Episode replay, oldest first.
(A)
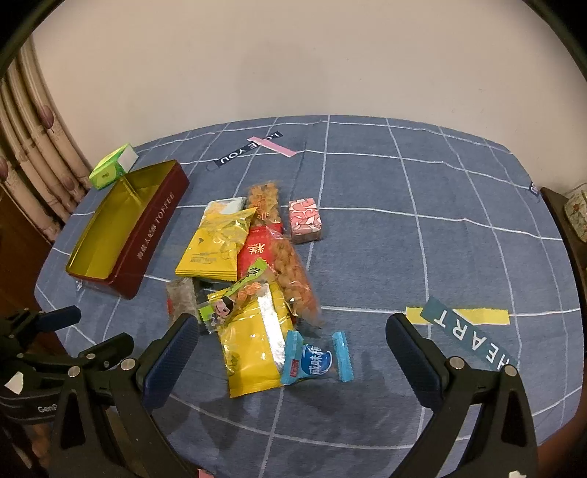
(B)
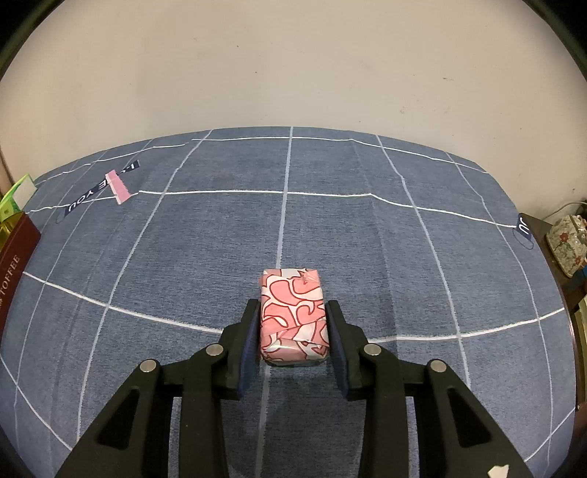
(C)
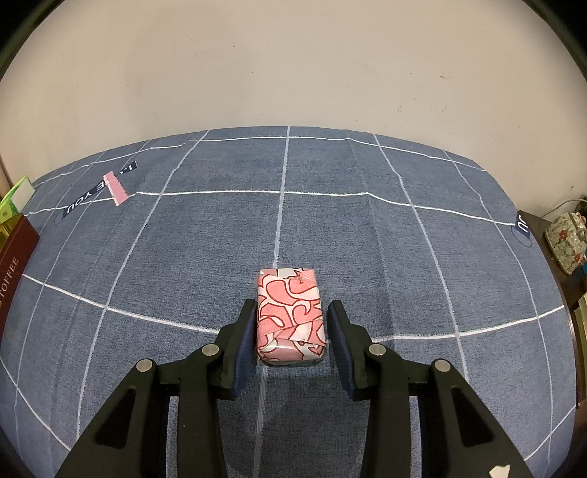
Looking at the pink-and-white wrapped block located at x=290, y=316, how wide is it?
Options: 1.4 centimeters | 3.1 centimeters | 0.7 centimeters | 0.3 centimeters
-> 3.1 centimeters
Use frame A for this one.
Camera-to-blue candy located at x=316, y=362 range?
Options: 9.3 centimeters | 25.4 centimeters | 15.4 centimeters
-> 15.4 centimeters
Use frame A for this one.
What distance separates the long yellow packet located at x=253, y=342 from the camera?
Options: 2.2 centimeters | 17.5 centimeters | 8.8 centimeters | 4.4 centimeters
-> 17.5 centimeters
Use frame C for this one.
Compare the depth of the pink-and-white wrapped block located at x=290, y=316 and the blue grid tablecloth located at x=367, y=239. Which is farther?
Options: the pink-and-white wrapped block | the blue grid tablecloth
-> the blue grid tablecloth
